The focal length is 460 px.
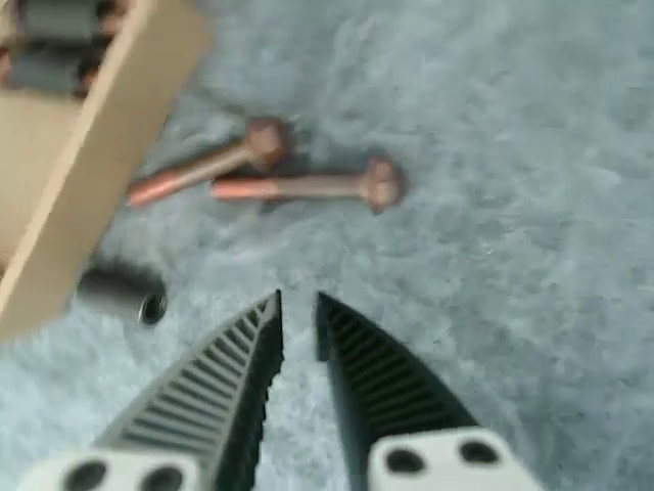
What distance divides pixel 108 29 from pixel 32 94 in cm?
6.0

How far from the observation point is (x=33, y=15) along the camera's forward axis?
17.9 cm

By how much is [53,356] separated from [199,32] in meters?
0.17

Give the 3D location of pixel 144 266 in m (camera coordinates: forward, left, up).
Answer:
(0.204, 0.080, -0.008)

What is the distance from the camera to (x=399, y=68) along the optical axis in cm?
15.9

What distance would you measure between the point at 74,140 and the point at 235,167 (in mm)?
54

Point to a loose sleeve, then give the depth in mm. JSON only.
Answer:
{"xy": [121, 292], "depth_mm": 197}

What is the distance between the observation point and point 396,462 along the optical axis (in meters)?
0.07

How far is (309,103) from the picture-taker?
17.1 cm

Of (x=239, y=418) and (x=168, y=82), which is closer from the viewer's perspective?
(x=239, y=418)

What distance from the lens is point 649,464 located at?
15.6 cm

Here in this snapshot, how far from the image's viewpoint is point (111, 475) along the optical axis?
0.227 ft

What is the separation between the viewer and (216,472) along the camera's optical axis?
0.237ft

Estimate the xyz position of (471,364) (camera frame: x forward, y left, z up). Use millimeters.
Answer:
(168, -53, -43)

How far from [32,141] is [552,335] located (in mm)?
231

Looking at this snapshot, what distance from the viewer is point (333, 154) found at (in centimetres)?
17.0

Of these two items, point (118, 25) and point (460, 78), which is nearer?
point (460, 78)

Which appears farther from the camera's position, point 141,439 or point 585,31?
point 585,31
